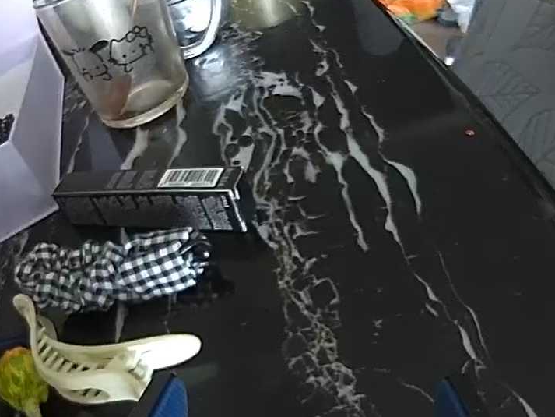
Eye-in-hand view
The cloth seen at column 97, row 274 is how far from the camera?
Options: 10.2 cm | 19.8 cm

19.8 cm

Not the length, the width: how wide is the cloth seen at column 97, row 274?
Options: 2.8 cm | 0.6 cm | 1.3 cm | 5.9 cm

2.8 cm

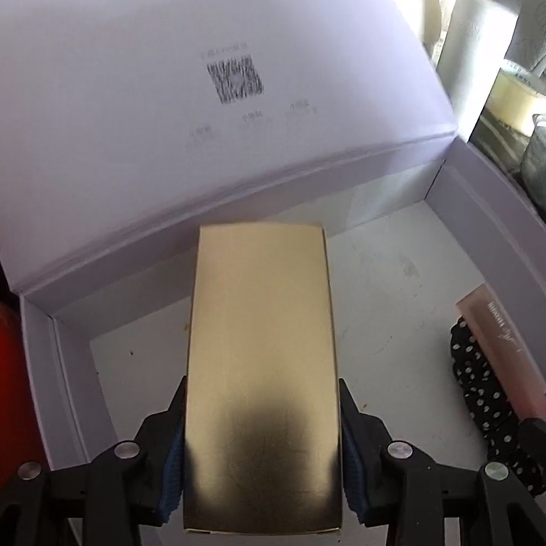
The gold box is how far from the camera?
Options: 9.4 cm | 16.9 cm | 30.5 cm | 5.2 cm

9.4 cm

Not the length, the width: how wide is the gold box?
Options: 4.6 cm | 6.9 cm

4.6 cm

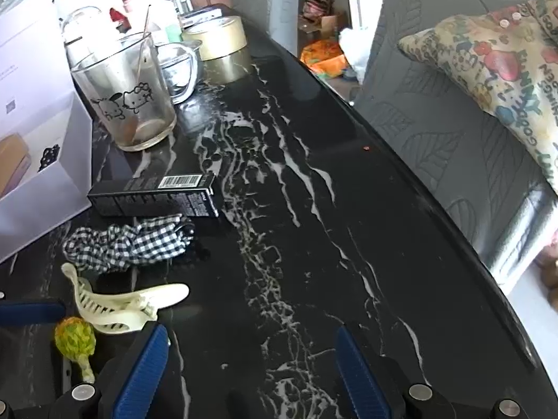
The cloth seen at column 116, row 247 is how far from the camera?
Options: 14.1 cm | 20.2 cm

20.2 cm

